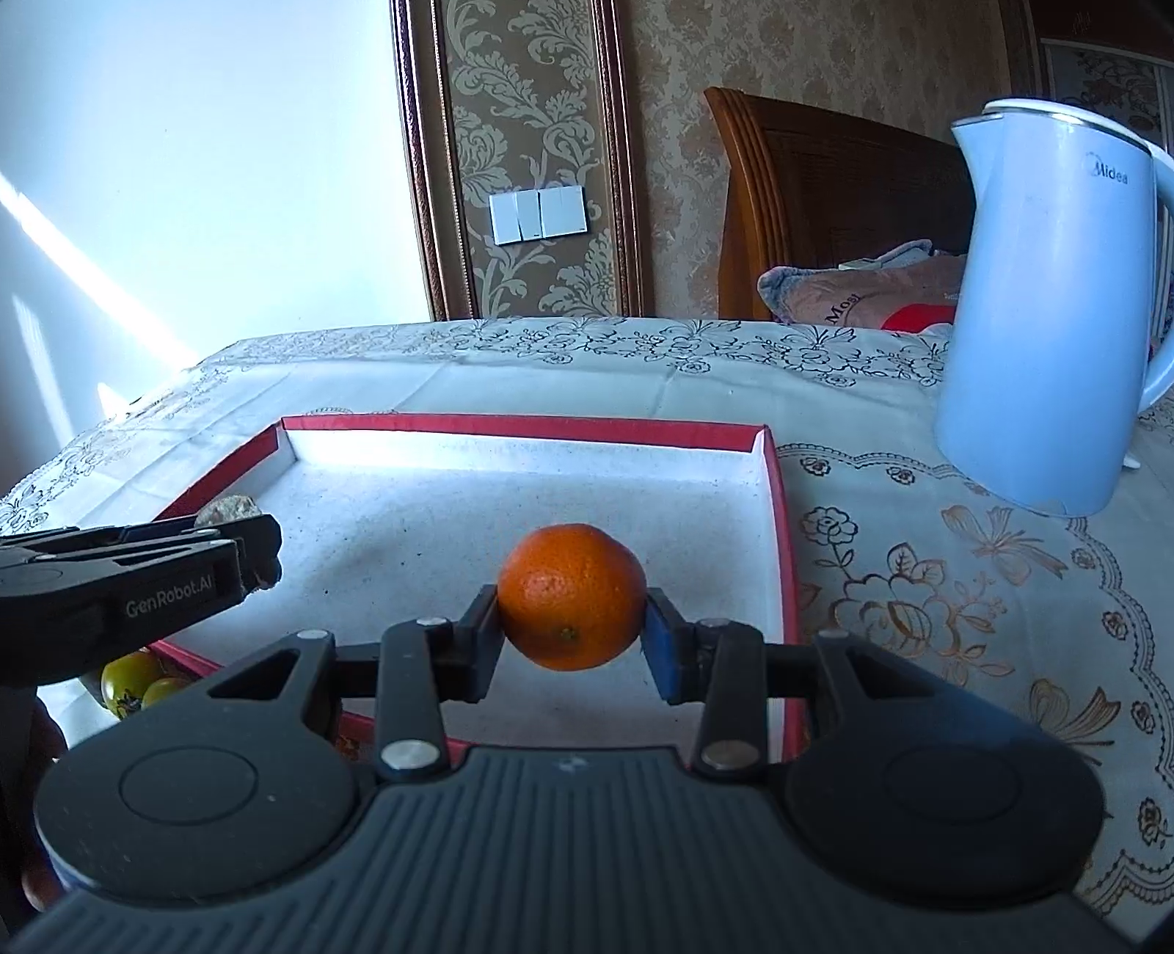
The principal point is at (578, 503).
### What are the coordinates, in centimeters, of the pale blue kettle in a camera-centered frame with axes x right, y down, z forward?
(25.0, -4.7, 22.4)

